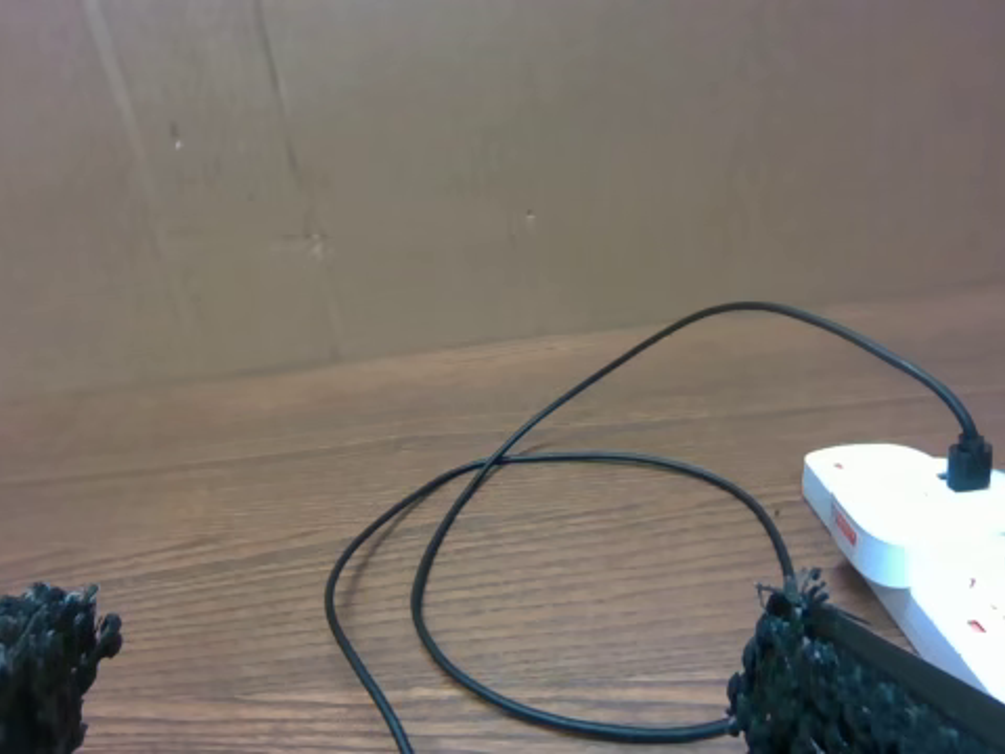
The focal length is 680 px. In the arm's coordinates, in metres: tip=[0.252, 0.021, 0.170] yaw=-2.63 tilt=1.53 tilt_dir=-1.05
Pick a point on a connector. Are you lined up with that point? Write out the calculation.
Connector: pixel (972, 451)
Spot straight below the gripper: below the image
Gap right in the image ≈ 0.200 m
Gap up in the image ≈ 0.157 m
Image right, in the arm's axes = (cos(yaw), sin(yaw)) = (cos(-2.63), sin(-2.63)) = (-0.872, -0.490)
Image up, in the arm's axes = (-sin(yaw), cos(yaw)) = (0.490, -0.872)
Move = gap right * image right + gap up * image up = 0.200 * (-0.872, -0.490) + 0.157 * (0.490, -0.872) = (-0.097, -0.235) m
New position = tip + move = (0.252, 0.021) + (-0.097, -0.235) = (0.155, -0.214) m
Length of the move = sqrt((-0.097)^2 + (-0.235)^2) = 0.254 m
Lined up (within 0.02 m)? 0.254 >= 0.02, so no
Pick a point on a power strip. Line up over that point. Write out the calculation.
Power strip: pixel (995, 616)
Spot straight below the gripper: below the image
Gap right in the image ≈ 0.193 m
Gap up in the image ≈ 0.122 m
Image right, in the arm's axes = (cos(yaw), sin(yaw)) = (cos(-2.63), sin(-2.63)) = (-0.872, -0.490)
Image up, in the arm's axes = (-sin(yaw), cos(yaw)) = (0.490, -0.872)
Move = gap right * image right + gap up * image up = 0.193 * (-0.872, -0.490) + 0.122 * (0.490, -0.872) = (-0.109, -0.201) m
New position = tip + move = (0.252, 0.021) + (-0.109, -0.201) = (0.143, -0.180) m
Length of the move = sqrt((-0.109)^2 + (-0.201)^2) = 0.229 m
Lined up before moving (within 0.02 m)? 0.229 >= 0.02, so no
